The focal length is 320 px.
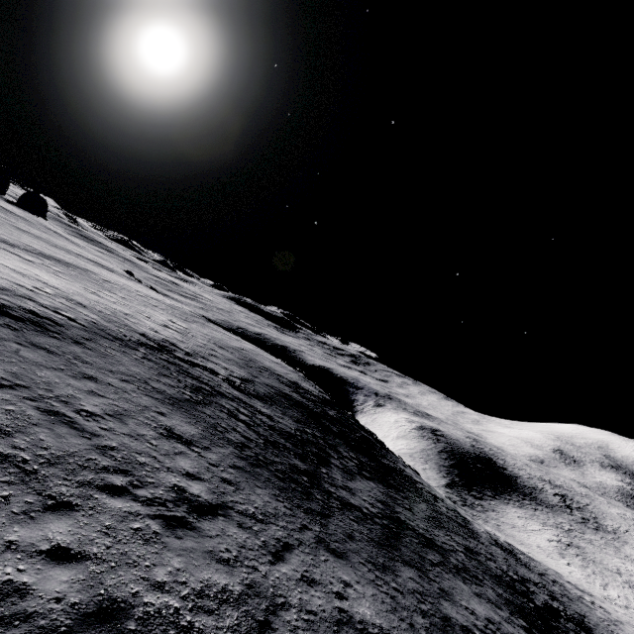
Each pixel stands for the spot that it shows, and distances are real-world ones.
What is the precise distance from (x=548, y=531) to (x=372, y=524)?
72.1 metres

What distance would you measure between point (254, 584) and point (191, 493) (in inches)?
107

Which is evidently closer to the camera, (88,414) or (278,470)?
(88,414)

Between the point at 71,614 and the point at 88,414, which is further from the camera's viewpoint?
the point at 88,414

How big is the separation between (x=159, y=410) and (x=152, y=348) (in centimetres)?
687

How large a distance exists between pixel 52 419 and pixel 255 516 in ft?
19.7

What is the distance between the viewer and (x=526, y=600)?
18.6 meters

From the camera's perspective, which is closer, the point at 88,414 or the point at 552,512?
the point at 88,414

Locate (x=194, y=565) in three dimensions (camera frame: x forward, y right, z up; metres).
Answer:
(6.55, -2.53, -5.13)

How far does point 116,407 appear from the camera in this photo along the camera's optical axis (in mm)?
9992

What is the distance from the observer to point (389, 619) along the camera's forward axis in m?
9.06

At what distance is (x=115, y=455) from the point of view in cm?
805

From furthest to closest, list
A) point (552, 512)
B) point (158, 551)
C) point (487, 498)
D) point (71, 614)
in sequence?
point (552, 512), point (487, 498), point (158, 551), point (71, 614)

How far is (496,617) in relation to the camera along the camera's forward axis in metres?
14.2

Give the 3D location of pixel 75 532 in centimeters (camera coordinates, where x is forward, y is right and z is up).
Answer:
(563, -429, -383)

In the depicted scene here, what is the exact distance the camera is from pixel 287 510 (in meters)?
10.8

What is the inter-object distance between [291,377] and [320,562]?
22530mm

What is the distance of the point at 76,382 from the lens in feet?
32.9

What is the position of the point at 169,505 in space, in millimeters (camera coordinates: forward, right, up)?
(7621, -3537, -4537)

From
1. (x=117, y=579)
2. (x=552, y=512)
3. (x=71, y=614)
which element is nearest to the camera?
(x=71, y=614)

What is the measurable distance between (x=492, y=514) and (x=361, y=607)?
69082 mm

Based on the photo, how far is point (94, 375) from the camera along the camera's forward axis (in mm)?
11070

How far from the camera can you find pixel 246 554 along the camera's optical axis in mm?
7766
